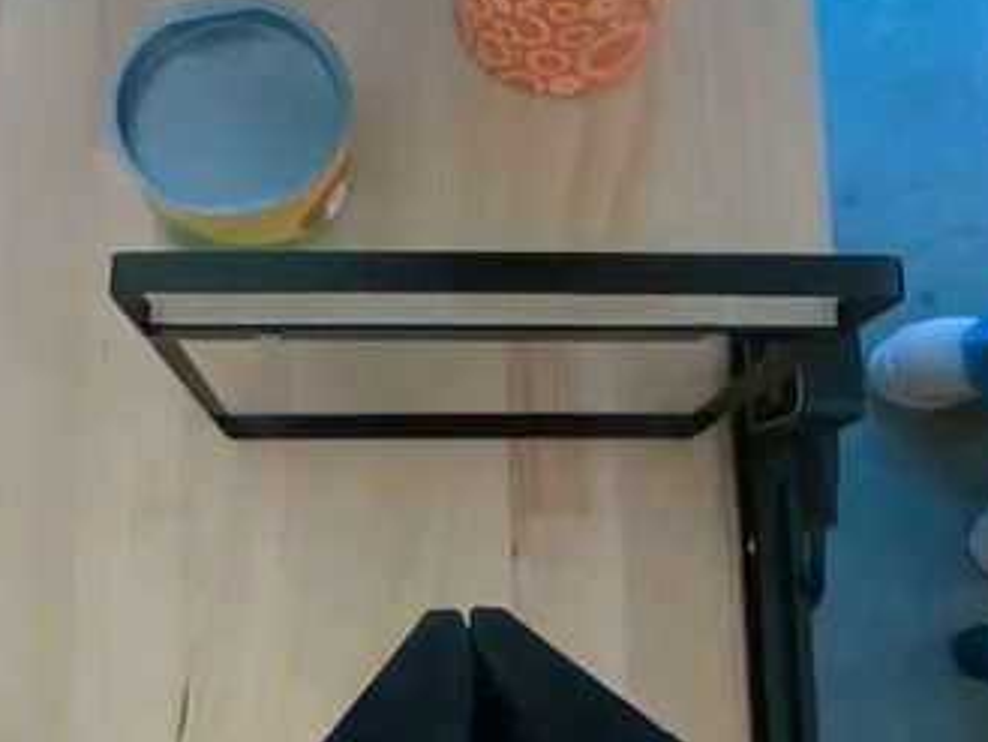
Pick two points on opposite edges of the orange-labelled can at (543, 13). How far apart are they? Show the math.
Real size ≈ 5.7 cm
Endpoints: (457, 13), (659, 13)
Apparent size = 659 - 457 = 202 px
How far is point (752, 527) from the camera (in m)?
0.414
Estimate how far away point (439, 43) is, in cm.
29.6
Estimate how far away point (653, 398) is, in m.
0.425
